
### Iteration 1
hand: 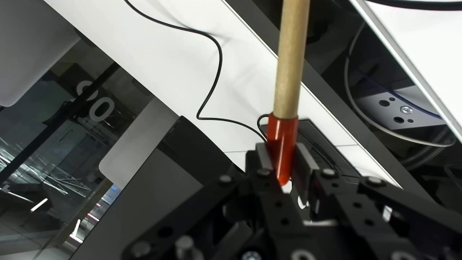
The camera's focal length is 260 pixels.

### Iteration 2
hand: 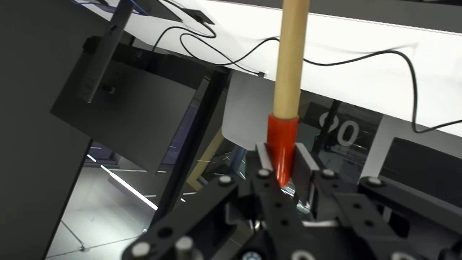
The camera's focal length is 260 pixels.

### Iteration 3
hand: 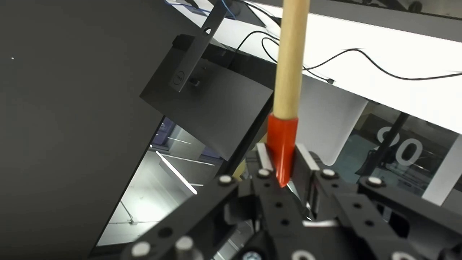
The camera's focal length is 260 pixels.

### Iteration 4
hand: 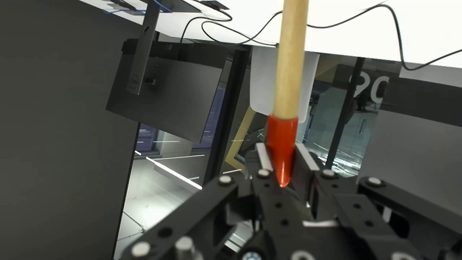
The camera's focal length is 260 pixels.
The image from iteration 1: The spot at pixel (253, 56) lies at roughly 49.3 centimeters from the camera.
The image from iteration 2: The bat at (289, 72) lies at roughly 15.0 centimeters from the camera.
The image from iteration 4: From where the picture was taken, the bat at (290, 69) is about 15.0 centimeters away.
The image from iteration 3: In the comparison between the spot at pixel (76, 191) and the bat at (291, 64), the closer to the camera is the bat at (291, 64).
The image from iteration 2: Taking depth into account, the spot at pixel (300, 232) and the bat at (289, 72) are 9.4 centimeters apart.
